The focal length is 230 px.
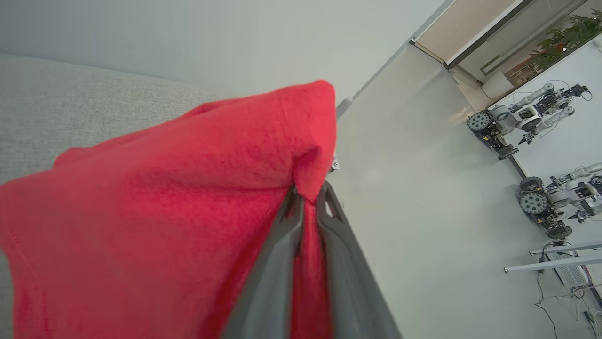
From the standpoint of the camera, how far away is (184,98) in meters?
0.301

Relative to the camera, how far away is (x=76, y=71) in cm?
24.1

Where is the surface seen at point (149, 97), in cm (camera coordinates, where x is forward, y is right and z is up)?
(27.3, -17.8, 8.3)

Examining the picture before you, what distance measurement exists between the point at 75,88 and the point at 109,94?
0.097ft

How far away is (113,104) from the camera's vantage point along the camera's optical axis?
0.797ft

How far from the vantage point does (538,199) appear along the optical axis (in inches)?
84.78

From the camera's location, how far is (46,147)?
0.190 m

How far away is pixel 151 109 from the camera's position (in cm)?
26.5

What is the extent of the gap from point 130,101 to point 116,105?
0.016 m

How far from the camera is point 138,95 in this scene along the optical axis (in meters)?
0.267

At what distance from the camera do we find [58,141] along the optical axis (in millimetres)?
197

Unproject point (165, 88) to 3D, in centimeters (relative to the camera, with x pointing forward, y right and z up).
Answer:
(29.3, -17.1, 10.1)

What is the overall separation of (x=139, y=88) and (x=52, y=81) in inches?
3.06
